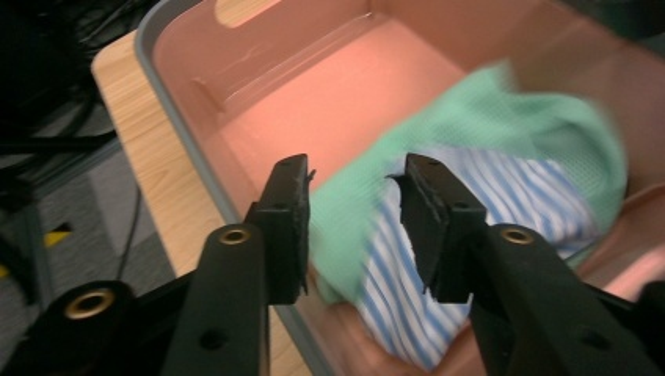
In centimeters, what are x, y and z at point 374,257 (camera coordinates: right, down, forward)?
(2.1, 3.6, 17.7)

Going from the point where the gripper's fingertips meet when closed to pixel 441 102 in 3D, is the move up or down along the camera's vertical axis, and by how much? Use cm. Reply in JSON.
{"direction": "up", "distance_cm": 5.2}

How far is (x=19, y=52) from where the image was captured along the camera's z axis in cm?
105.0

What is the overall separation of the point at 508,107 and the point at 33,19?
5.177 feet

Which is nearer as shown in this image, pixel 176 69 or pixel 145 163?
pixel 176 69

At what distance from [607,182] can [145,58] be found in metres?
0.259

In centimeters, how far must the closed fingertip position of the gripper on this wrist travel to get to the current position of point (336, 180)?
8.7

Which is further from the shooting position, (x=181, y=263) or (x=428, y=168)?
(x=181, y=263)

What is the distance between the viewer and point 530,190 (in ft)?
0.568

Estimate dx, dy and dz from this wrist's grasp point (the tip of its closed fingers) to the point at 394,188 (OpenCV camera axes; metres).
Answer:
(0.024, -0.002, 0.077)

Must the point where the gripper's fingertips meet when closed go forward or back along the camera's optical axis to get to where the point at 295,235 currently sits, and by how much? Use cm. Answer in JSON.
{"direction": "back", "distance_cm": 3.0}

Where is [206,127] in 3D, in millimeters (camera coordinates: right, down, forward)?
(-85, -41, 228)

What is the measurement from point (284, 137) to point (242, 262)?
198 mm

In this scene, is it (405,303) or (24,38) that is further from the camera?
(24,38)

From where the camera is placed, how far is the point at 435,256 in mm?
82

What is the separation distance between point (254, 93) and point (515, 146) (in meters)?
0.195

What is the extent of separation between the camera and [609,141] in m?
0.173

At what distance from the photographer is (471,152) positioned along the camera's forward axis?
0.614ft

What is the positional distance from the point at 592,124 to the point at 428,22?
5.37 inches

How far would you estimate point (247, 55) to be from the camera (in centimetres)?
26.1

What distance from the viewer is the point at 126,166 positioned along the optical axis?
112.4cm

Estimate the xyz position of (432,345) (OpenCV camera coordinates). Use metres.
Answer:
(0.047, 0.075, 0.161)

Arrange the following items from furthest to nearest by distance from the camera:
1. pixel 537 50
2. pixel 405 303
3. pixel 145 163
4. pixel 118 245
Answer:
pixel 118 245
pixel 145 163
pixel 537 50
pixel 405 303

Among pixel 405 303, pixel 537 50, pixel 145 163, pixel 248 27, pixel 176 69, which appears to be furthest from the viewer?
pixel 145 163

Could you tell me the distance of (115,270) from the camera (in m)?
0.979

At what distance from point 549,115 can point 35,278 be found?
1.320 m

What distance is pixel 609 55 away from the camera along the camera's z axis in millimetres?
162
